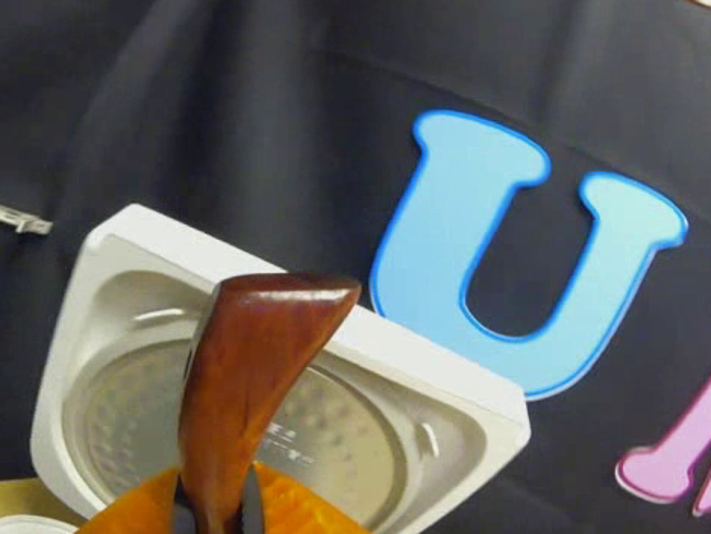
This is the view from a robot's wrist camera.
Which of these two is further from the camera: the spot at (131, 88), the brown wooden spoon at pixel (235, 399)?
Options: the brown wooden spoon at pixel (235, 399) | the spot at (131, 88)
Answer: the spot at (131, 88)
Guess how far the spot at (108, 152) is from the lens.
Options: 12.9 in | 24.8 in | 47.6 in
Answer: 24.8 in
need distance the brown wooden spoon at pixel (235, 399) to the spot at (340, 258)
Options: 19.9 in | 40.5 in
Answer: 19.9 in
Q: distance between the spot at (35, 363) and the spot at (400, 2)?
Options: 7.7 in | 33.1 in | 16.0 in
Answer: 33.1 in
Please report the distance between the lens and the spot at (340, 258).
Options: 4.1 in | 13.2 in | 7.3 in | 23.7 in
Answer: 23.7 in
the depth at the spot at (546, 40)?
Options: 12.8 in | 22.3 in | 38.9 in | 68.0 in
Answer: 22.3 in
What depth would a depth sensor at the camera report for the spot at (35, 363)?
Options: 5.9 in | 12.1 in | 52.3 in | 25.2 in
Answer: 25.2 in
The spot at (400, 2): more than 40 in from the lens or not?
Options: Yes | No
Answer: No
